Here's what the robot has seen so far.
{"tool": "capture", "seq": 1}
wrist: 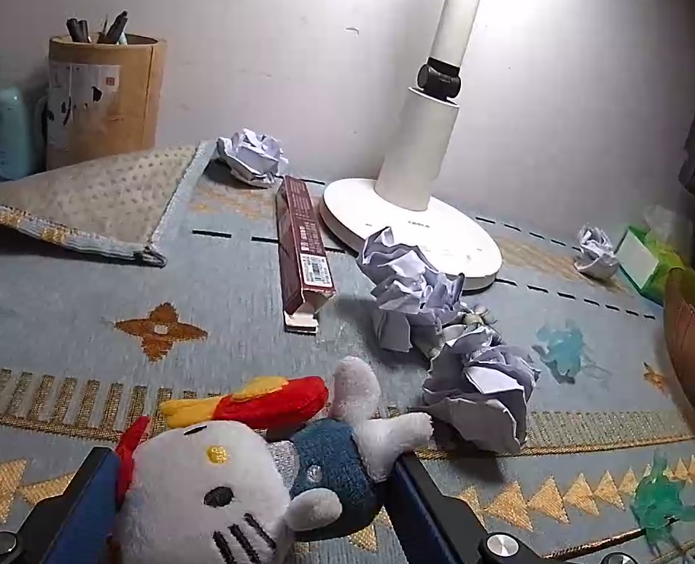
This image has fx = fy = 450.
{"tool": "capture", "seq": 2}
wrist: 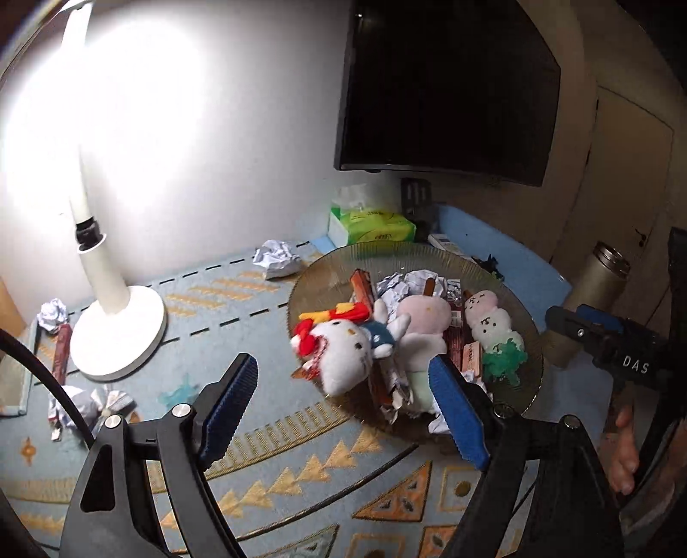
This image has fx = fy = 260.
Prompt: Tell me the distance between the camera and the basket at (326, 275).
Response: 30.6 centimetres

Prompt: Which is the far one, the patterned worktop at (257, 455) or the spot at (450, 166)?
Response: the spot at (450, 166)

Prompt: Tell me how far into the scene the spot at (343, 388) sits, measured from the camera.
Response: 16.4 centimetres

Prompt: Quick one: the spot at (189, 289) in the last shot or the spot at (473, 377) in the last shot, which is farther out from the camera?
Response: the spot at (189, 289) in the last shot

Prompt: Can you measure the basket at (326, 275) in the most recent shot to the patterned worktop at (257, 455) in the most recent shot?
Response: 20.6 centimetres

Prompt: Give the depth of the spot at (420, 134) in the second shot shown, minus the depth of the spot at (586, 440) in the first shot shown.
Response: 10.5 centimetres

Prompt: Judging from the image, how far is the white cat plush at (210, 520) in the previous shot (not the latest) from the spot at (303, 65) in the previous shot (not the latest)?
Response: 38.0 centimetres

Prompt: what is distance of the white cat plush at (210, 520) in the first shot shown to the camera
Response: 8.7 centimetres

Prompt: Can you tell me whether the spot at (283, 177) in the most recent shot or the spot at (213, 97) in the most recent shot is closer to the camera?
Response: the spot at (213, 97) in the most recent shot

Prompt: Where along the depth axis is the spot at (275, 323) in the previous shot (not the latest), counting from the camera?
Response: 23.3 centimetres

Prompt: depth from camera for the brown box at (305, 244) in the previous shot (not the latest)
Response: 27.6 centimetres

